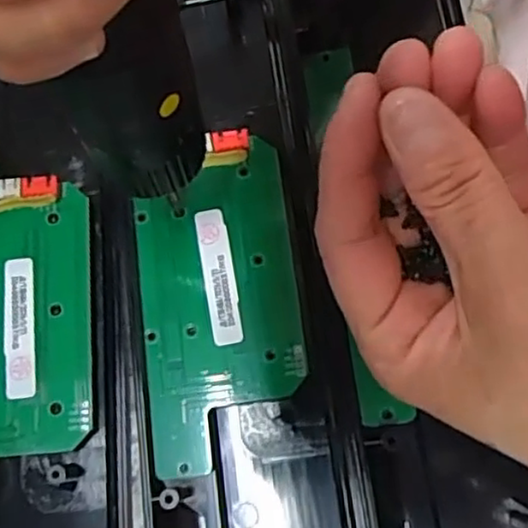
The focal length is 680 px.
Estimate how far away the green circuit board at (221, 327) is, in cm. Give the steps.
Opposite edges: (245, 131), (165, 483)
Real size ≈ 12.7 cm
Apparent size = √((245 − 165)² + (483 − 131)²) = 361 px
Distance = focal length × real size ÷ apparent size = 680 × 12.7 ÷ 361 = 23.9 cm
